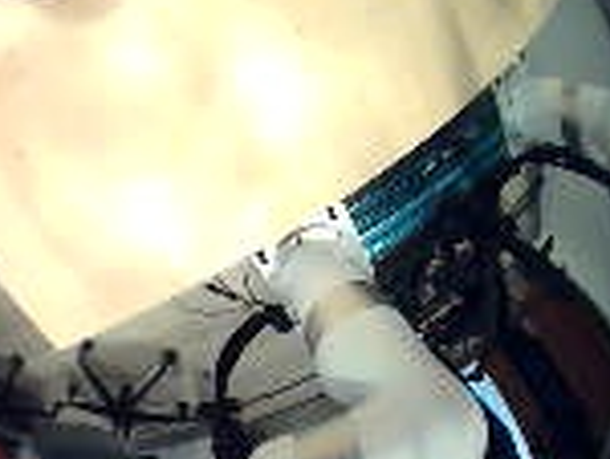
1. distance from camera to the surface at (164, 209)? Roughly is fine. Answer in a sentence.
The depth is 31 cm.
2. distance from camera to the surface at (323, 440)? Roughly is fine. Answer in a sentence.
The depth is 20 cm.
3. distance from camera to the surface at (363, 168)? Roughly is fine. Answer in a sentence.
The depth is 37 cm.
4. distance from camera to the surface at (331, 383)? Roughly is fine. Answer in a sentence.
The depth is 26 cm.
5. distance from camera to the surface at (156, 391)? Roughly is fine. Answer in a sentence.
The depth is 131 cm.
